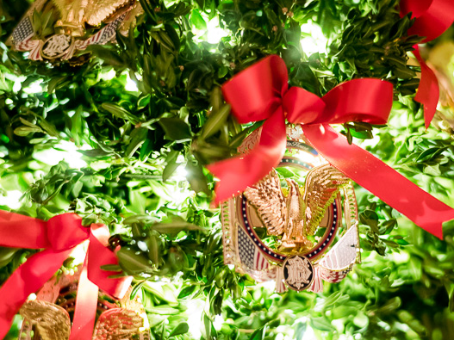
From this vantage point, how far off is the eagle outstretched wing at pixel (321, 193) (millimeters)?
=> 446 millimeters
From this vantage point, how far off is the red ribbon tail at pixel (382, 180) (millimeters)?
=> 447 millimeters
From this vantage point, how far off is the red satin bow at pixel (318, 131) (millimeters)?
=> 448 millimeters
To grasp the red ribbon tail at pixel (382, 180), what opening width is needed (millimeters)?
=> 15 millimeters
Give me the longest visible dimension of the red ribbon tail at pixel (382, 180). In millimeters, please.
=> 81 millimeters
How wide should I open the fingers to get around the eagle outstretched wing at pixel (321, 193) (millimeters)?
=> 15 millimeters
